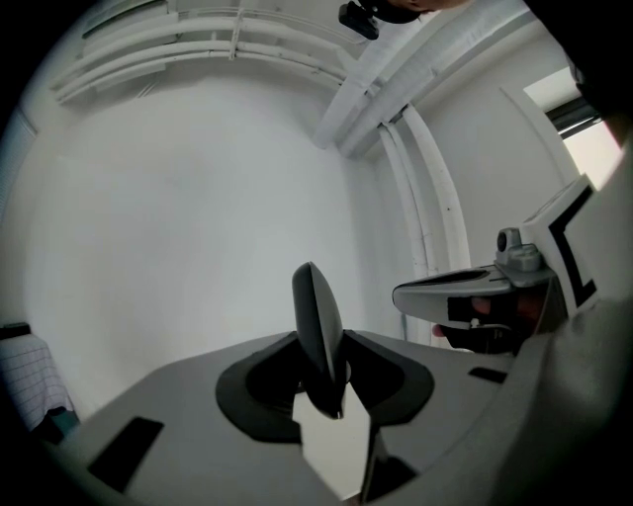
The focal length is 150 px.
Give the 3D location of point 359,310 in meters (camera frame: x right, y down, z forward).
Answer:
(0.237, 0.318, 0.795)

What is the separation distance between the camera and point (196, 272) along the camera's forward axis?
1.726ft

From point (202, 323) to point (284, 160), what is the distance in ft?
3.046

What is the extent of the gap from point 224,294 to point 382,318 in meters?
0.883

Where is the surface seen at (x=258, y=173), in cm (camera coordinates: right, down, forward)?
(-31.1, -43.1, 70.1)

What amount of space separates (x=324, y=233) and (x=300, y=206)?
19.8 cm

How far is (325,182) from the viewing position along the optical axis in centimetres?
85.6

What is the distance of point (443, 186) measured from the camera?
0.476m

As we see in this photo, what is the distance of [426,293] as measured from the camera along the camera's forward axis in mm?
104

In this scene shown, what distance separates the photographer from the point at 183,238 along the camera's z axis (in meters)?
0.520

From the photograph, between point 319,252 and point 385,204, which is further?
point 385,204

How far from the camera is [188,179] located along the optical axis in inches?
21.76

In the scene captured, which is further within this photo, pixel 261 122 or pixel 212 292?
pixel 261 122

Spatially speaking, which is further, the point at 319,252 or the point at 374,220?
the point at 374,220

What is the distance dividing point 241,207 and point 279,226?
0.672ft

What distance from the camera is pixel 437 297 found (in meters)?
0.095

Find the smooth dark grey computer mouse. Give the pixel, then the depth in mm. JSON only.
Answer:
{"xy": [316, 320], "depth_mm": 86}

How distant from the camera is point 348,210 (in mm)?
883
